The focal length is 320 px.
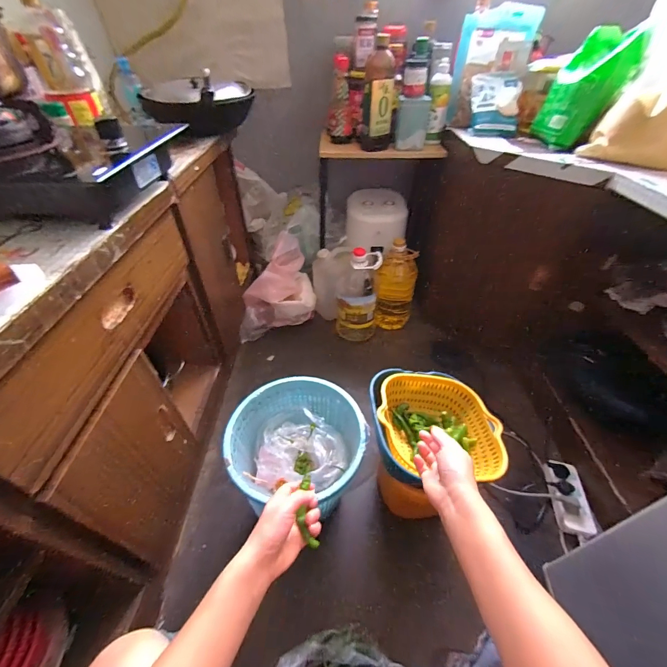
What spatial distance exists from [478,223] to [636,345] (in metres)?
0.519

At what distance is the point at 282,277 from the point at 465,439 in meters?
0.853

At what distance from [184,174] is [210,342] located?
0.468 metres

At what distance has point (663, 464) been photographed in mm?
749

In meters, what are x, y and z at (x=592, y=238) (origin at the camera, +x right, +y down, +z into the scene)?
(0.663, -0.244, 0.823)

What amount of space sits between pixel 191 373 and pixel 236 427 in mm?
342

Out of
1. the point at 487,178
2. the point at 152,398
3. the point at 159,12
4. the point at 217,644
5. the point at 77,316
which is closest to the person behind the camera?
the point at 217,644

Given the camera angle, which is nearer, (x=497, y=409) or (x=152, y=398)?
(x=152, y=398)

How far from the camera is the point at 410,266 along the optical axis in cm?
115.9

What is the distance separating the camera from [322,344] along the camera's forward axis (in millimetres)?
1339

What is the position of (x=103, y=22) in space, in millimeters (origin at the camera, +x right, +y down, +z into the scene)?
(-790, -1070, 1104)

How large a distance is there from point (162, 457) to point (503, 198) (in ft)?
3.562

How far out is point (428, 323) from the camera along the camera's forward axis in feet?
4.082

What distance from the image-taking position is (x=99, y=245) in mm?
466

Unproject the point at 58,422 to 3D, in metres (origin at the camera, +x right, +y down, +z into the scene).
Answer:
(-0.351, 0.114, 0.410)

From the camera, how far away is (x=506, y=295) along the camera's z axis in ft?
3.379

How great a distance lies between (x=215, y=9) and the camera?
1.073 m

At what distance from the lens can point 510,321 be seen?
1.034m

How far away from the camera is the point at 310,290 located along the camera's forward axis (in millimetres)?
1282

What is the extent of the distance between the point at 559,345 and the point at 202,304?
1.044m

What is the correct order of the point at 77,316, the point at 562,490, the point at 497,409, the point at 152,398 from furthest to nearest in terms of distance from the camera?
the point at 497,409 > the point at 562,490 > the point at 152,398 > the point at 77,316

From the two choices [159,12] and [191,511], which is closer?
[191,511]

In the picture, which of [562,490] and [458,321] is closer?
[562,490]
